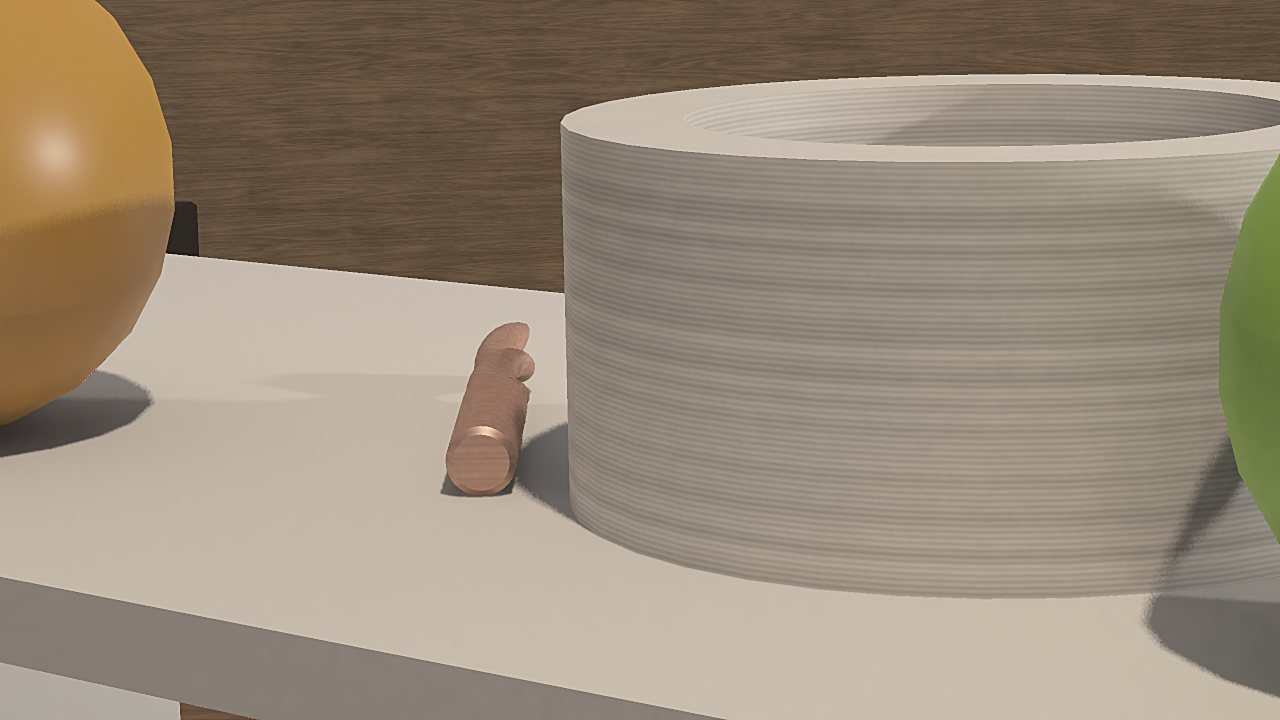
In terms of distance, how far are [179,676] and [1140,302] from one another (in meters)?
0.11

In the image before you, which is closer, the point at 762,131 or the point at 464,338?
the point at 762,131

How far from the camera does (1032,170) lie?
1.081 ft

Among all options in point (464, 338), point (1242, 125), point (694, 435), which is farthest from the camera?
point (464, 338)

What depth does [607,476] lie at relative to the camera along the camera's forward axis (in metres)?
0.37

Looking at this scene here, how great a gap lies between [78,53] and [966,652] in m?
0.16

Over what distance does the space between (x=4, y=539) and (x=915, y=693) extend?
0.13 metres

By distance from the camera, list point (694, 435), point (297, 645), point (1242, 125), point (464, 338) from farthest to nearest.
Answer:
point (464, 338) → point (1242, 125) → point (694, 435) → point (297, 645)

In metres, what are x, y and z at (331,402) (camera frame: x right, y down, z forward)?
(-0.046, 0.006, 0.457)

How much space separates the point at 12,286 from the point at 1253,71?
376.3 centimetres

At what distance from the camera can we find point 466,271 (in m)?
3.98

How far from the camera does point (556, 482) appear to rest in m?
0.40

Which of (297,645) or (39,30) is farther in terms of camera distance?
(39,30)

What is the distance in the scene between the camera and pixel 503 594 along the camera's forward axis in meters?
0.34

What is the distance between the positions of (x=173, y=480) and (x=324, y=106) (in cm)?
354.5

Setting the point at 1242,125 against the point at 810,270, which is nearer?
the point at 810,270

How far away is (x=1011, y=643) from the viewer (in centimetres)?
32.0

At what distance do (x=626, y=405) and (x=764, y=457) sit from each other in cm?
2.3

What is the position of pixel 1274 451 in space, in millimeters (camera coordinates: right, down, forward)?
(60, 9, 294)

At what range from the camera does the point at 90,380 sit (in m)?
0.48

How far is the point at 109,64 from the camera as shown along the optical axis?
42.1 centimetres

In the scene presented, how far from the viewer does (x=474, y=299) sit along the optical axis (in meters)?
0.55

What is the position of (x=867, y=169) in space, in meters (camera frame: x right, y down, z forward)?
(0.025, -0.021, 0.333)
